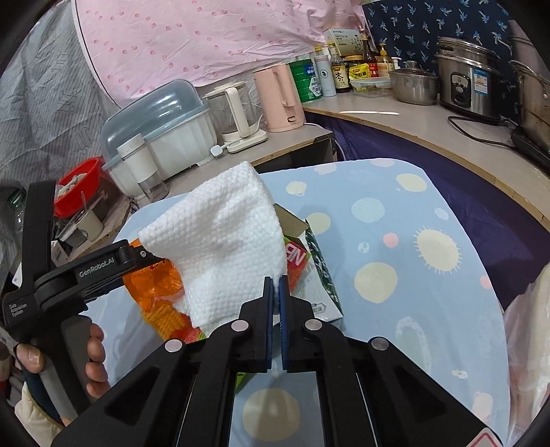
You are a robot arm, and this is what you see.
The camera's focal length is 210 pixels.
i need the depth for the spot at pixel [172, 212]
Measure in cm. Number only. 12.3
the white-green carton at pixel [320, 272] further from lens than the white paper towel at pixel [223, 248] Yes.
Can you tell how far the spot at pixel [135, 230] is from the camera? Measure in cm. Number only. 40.5
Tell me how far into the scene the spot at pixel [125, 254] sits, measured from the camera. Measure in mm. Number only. 120
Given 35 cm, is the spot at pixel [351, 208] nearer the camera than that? Yes.
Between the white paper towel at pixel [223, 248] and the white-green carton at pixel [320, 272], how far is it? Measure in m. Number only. 0.085
